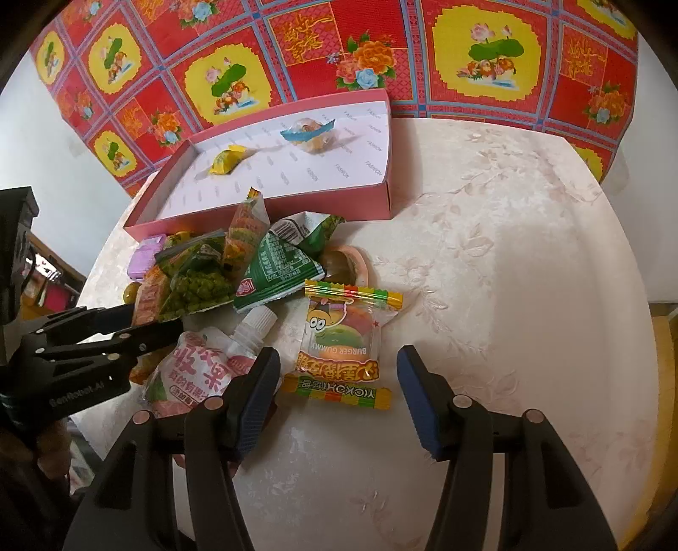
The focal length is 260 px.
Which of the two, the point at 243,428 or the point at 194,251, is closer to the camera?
the point at 243,428

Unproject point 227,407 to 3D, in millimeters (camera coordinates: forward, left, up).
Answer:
(70, 36, -39)

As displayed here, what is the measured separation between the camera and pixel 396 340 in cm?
13.0

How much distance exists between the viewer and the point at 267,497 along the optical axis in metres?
0.10

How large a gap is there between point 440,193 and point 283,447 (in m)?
0.19

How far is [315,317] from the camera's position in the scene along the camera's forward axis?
0.12m

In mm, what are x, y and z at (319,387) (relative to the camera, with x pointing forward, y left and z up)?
(110, 9, -47)

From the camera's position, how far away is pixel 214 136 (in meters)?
0.29

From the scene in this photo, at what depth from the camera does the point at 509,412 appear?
0.10 metres

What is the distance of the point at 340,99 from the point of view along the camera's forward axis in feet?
0.77

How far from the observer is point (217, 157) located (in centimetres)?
23.9

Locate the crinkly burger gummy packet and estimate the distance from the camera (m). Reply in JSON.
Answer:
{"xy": [343, 339], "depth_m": 0.115}

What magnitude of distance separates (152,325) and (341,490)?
5.67 inches

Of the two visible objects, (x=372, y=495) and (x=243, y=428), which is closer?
(x=243, y=428)

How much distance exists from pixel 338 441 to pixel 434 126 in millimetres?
281

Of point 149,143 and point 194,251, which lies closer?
point 194,251

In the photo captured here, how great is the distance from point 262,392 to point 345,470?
61 mm

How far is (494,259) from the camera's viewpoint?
137 mm
